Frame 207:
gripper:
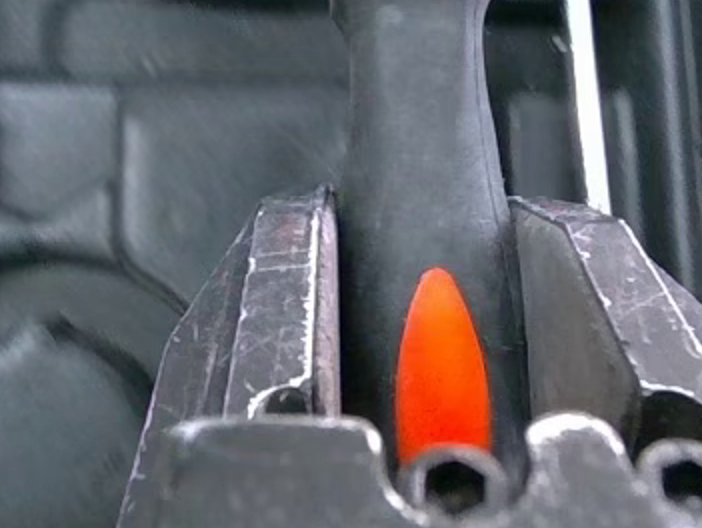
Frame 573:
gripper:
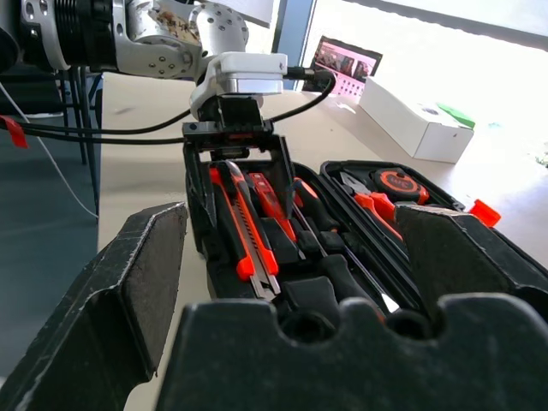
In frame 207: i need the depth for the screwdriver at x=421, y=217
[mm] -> 86 mm
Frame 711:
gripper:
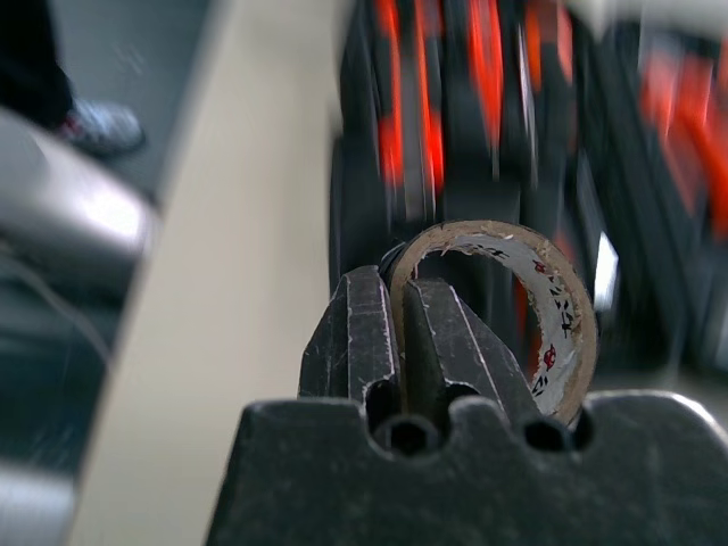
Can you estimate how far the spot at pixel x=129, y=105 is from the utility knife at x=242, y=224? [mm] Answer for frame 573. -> 320 mm
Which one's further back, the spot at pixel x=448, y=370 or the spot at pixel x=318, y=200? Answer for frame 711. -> The spot at pixel x=318, y=200
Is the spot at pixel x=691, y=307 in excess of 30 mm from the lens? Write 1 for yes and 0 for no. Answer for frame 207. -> 1
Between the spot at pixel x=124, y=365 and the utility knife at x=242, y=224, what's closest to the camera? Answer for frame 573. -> The spot at pixel x=124, y=365
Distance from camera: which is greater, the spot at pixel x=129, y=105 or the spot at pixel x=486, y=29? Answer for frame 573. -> The spot at pixel x=486, y=29
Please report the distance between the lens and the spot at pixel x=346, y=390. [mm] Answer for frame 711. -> 63 mm
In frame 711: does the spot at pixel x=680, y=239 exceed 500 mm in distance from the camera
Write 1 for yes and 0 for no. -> 0
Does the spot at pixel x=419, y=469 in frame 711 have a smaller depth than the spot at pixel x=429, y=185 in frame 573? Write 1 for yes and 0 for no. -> 1
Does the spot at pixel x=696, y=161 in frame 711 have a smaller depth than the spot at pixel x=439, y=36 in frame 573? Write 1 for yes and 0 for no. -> 1
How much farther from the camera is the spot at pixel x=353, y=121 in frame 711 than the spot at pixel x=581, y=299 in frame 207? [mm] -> 148 mm
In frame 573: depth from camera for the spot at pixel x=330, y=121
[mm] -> 612 mm
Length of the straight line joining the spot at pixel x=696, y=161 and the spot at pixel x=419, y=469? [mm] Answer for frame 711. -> 269 mm
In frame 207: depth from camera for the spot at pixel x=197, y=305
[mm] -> 73 mm
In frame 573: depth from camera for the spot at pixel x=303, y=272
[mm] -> 259 mm
